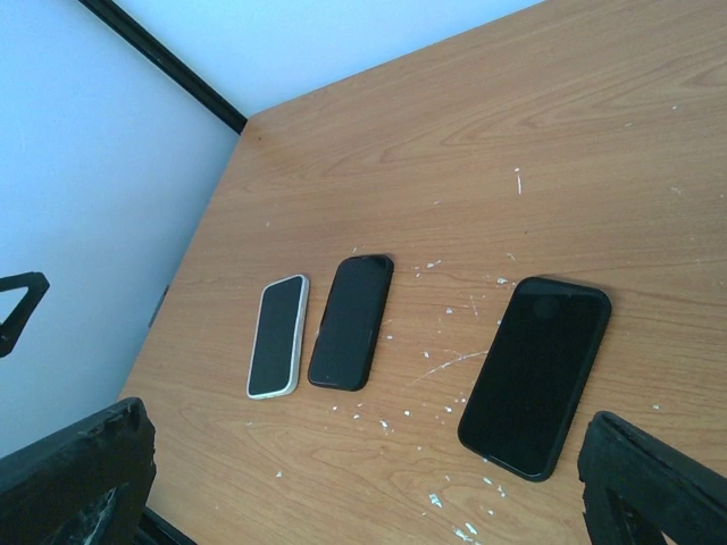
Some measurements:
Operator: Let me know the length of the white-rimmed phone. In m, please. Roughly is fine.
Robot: 0.15 m
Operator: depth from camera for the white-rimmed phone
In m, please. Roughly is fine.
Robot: 0.55 m
